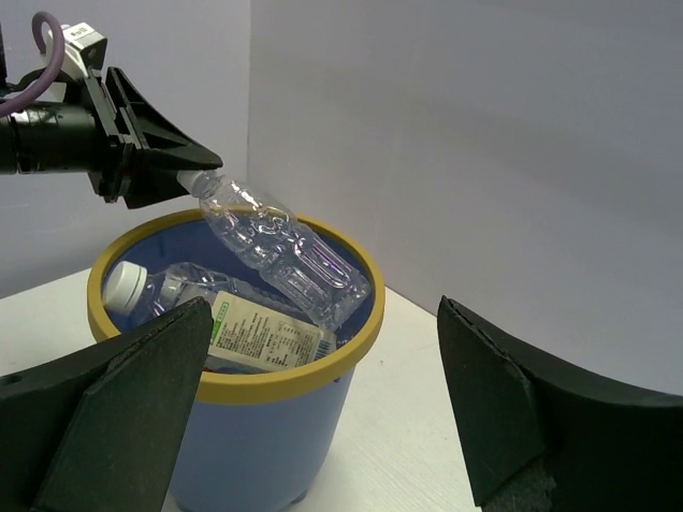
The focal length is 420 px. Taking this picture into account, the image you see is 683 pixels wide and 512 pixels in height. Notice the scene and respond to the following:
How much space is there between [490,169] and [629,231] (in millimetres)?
201

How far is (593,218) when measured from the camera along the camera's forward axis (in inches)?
21.99

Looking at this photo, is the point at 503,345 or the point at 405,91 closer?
the point at 503,345

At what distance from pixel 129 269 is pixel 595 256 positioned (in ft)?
1.868

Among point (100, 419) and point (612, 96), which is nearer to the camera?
point (100, 419)

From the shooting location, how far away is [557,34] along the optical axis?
519mm

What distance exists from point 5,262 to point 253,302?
1.919 ft

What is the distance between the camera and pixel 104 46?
1.307ft

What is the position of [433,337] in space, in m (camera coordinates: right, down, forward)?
(0.162, 0.144, 0.741)

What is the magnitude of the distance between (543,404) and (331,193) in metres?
0.802

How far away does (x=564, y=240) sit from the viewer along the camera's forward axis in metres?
0.593

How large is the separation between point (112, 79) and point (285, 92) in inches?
20.64

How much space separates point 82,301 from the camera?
27.47 inches

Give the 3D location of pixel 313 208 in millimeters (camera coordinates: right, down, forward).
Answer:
(-61, -101, 909)

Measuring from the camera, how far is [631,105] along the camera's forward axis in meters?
0.493

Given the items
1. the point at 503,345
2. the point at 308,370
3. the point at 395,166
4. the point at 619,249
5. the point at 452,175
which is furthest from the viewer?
the point at 395,166

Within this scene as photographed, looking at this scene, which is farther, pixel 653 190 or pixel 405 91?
pixel 405 91

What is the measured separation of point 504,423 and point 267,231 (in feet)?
1.090

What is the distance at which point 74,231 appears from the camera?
75.4 cm

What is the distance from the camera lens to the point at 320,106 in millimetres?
800

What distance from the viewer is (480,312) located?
2.368ft

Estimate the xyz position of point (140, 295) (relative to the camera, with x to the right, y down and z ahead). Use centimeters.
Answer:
(-15.6, 3.1, 32.3)

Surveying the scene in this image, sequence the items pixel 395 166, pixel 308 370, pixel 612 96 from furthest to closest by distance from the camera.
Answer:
pixel 395 166 > pixel 612 96 > pixel 308 370
